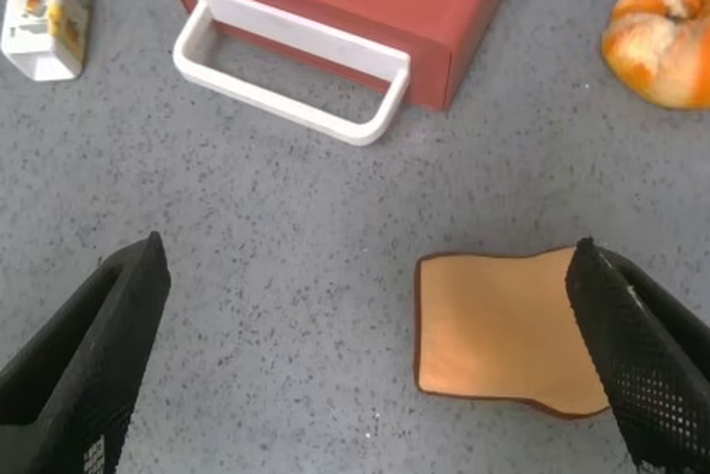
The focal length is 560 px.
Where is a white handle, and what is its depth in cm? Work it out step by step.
Pixel: (228, 9)
Edges: (274, 111), (306, 19)
Apparent span = √((306 - 274)² + (111 - 19)²) = 97 px
Actual span ≈ 5.8 cm
Distance = focal length · actual span / apparent span = 560 · 5.8 / 97 = 33.5 cm
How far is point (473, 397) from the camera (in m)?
0.318
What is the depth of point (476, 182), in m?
0.359
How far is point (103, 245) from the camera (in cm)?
38.5
